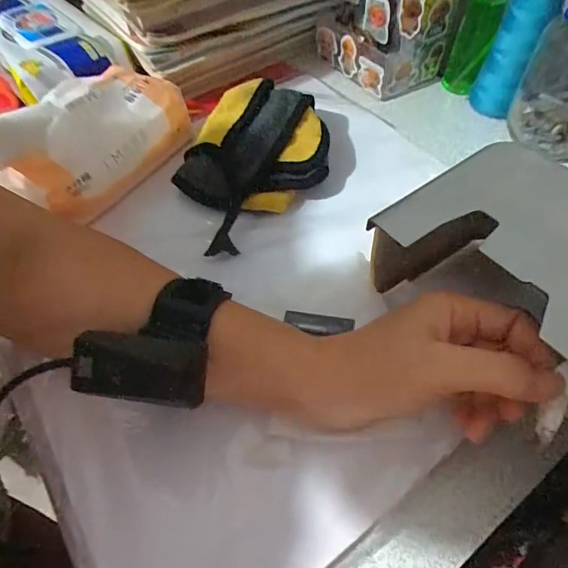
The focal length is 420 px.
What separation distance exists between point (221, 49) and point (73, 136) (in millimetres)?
201

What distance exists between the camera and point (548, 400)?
0.20 meters

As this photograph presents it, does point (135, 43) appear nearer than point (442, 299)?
No

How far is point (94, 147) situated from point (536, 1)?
380 millimetres

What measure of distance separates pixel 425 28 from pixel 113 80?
30.0cm

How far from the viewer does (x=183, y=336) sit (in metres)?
0.24

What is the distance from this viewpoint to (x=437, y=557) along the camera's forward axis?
0.22 meters

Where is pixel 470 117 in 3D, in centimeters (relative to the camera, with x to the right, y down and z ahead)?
(19.2, -17.1, 43.6)

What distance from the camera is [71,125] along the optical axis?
322 mm

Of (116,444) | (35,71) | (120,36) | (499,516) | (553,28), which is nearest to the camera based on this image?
(499,516)

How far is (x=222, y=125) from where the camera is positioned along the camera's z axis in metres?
0.37

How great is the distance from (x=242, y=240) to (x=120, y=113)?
144 millimetres

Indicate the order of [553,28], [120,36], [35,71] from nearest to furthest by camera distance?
1. [553,28]
2. [35,71]
3. [120,36]

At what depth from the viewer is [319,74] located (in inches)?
18.86

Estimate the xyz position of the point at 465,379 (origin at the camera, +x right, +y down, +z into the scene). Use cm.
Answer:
(8.8, 4.6, 20.5)

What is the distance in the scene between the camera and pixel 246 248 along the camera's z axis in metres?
0.33

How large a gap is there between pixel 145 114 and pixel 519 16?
0.34 metres

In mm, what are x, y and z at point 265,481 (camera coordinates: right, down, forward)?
(-11, 116, 248)

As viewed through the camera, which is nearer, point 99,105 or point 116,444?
point 116,444

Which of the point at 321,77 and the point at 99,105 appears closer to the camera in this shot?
the point at 99,105

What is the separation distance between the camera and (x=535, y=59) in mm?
362

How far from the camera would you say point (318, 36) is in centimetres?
46.4

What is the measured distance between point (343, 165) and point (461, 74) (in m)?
0.20
